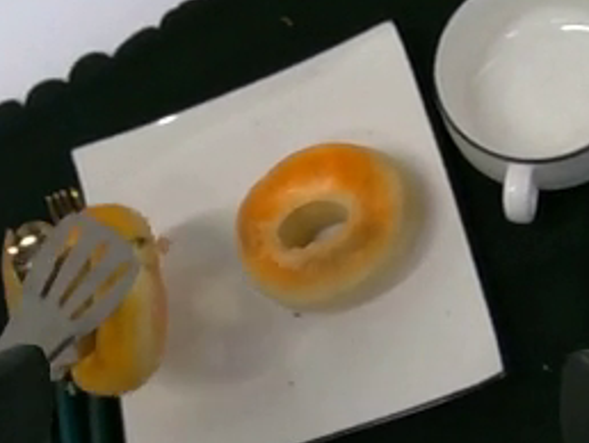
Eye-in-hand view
Between pixel <313, 26> and pixel <453, 293>, the greater distance from the camera belongs to pixel <313, 26>.
A string stretched from pixel <122, 238> to pixel <313, 26> would measure 7.6 in.
Pixel <309, 302> and pixel <505, 348> are 4.0 in apart.
The camera sees pixel <505, 348> at a depth of 17.1 in.
Of pixel <188, 316> and pixel <122, 238>, the one farther from the camera is pixel <188, 316>.
By my estimate, pixel <309, 302> is 18.0 in from the camera.
From pixel <188, 316> to pixel <453, 293> it is 6.0 in.
